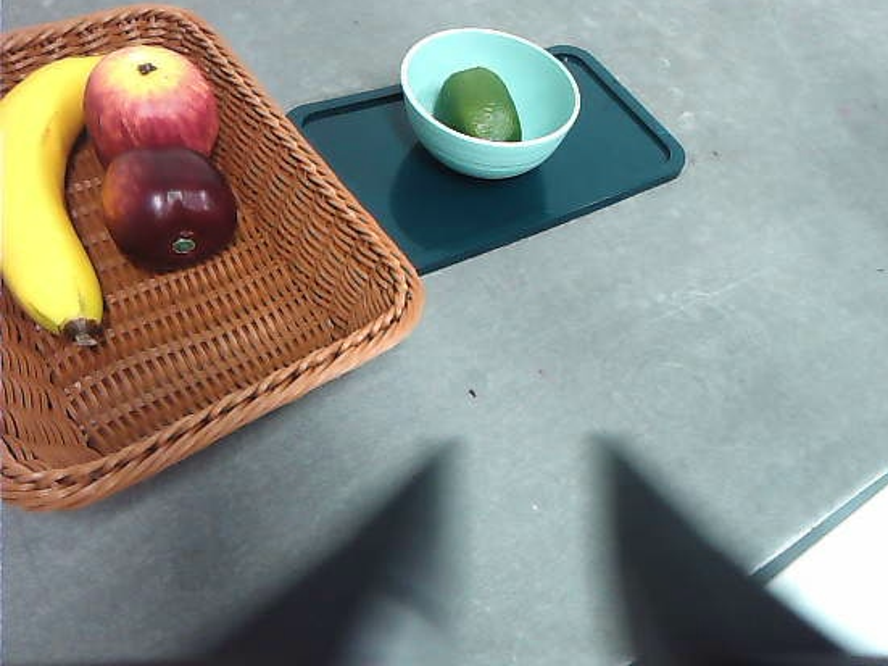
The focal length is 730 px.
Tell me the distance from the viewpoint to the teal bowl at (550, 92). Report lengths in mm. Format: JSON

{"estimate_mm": 511}

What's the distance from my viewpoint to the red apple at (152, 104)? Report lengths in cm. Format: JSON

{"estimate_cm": 39.2}

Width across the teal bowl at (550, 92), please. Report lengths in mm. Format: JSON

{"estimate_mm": 117}

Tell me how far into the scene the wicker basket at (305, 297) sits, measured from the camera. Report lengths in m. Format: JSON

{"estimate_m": 0.412}

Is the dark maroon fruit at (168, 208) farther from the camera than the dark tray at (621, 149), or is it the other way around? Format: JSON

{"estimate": "dark tray"}

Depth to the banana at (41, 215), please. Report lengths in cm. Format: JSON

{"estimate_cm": 36.5}

